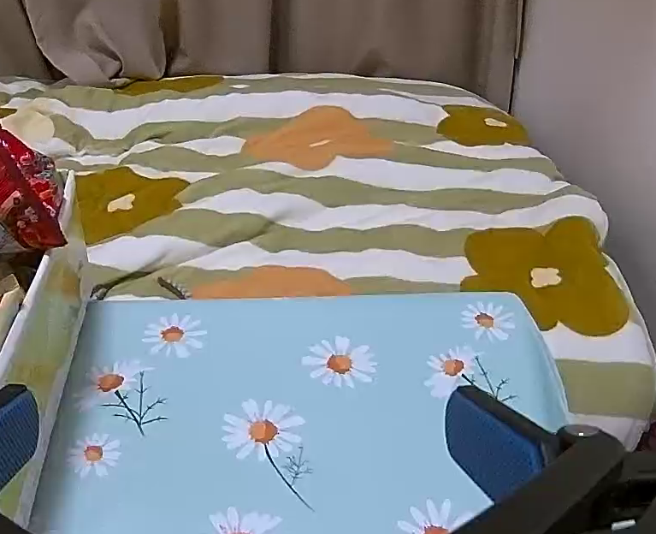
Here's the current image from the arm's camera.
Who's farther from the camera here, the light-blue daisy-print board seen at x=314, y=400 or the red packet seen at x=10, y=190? The farther one is the light-blue daisy-print board.
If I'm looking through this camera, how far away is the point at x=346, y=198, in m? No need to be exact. Approximately 1.07 meters.
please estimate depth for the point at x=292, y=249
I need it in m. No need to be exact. Around 0.97 meters.
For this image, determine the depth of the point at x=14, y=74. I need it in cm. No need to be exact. It's about 148 centimeters away.
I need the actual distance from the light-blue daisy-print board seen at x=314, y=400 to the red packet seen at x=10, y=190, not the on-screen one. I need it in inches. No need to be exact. 11 inches
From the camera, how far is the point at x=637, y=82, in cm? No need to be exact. The point at x=637, y=82 sits about 111 centimeters away.
